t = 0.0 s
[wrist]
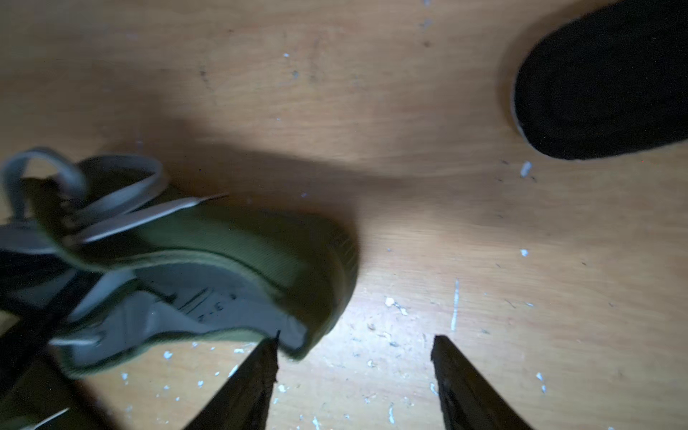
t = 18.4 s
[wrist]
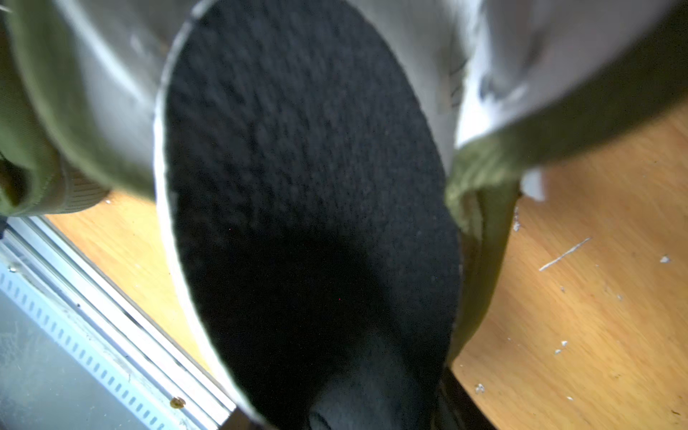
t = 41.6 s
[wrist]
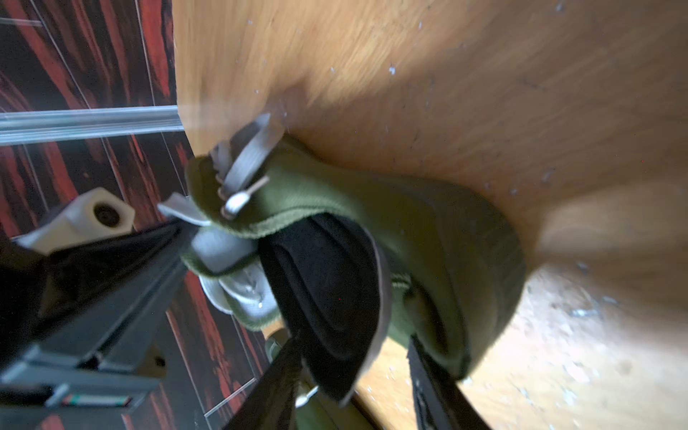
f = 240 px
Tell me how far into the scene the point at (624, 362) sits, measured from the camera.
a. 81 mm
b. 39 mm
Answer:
a
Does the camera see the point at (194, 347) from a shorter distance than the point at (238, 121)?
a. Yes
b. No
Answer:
b
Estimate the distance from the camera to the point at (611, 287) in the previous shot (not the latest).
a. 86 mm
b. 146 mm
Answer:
b
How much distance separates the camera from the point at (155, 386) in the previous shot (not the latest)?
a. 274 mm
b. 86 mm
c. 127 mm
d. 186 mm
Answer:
a
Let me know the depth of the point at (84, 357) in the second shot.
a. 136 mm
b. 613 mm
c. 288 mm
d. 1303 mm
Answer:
c
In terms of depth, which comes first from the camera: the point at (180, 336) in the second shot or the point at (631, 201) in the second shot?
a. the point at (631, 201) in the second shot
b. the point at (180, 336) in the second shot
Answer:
a
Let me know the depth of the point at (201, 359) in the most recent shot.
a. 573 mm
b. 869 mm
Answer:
a
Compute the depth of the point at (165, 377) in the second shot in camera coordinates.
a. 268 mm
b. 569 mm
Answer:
a
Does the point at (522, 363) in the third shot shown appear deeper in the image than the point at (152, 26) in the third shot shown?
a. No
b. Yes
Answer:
a
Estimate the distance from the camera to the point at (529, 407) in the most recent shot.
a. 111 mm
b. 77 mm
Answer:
a
